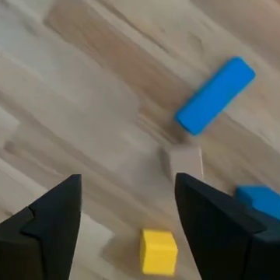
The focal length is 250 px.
1. what depth is the blue cube at <259, 201> at
9.5 in
2. Could you work out the distance between the blue cube at <259, 201> and the tan block at <185, 163>?
3.0 in
3. How long would a straight line from the yellow cube at <158, 250> to the blue bar at <215, 94> be?
6.0 in
4. What's the distance from my viewpoint to the spot at <142, 144>?
9.9 in
5. How far does the yellow cube at <158, 250> lie from the point of view of this shot?
9.4 in
6. Which is nearer in depth, the spot at <243, 190> or the spot at <11, 57>?
The spot at <11, 57>
7. how far away is the spot at <84, 233> from the camera in this shot
10.3 in
